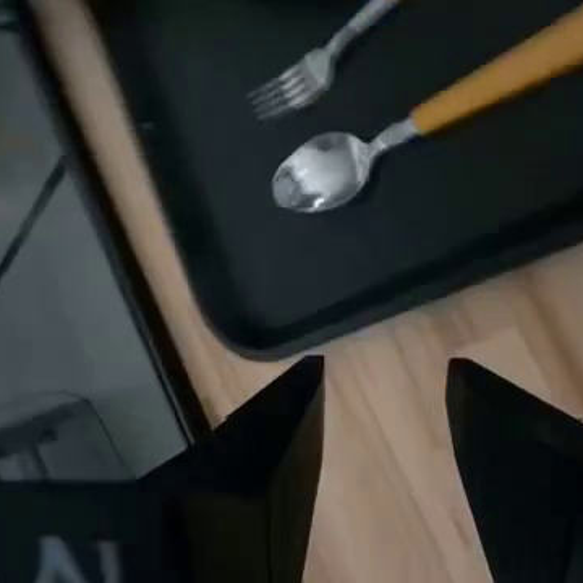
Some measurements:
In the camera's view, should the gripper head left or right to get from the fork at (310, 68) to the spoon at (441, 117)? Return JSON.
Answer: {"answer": "right"}
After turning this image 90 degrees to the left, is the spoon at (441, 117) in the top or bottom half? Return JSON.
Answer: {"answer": "top"}
